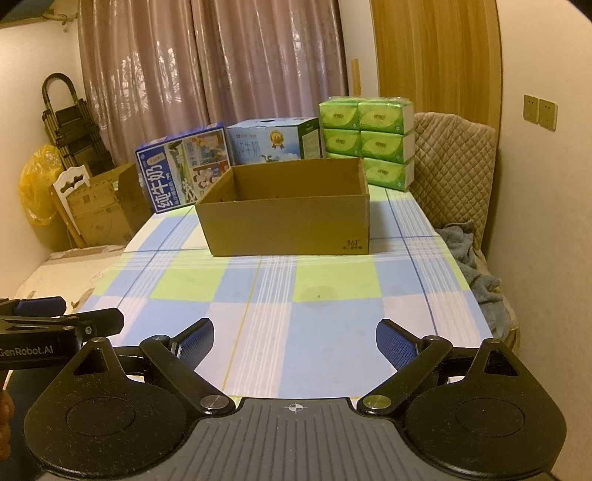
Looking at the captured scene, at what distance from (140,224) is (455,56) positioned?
1.664m

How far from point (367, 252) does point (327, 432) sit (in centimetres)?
49.6

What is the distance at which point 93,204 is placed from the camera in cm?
117.1

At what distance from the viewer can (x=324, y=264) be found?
1.715ft

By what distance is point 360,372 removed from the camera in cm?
33.0

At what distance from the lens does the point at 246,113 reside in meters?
1.555

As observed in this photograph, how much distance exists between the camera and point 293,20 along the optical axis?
1.149 metres

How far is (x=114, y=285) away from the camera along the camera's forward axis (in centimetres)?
54.3

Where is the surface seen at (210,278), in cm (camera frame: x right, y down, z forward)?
(-16.6, 4.4, 52.9)

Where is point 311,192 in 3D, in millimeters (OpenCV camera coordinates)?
(42, -159, 686)

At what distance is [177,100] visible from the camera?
149.1 cm

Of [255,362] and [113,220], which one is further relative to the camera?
[113,220]

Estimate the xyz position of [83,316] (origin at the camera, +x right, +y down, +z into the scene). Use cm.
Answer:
(-13.5, 3.8, 13.6)

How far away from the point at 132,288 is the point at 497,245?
4.048 ft

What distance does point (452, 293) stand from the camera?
1.343 feet

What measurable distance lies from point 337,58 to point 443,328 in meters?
1.567

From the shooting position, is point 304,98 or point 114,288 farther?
point 304,98

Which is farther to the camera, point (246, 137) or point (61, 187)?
point (61, 187)

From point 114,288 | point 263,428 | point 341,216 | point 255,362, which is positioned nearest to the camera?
point 263,428

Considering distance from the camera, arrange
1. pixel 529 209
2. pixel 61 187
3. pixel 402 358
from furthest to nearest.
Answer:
pixel 61 187 > pixel 529 209 > pixel 402 358

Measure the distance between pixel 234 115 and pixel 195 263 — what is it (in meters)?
1.311

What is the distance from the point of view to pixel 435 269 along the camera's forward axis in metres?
0.463

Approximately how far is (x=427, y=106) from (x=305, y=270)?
723mm
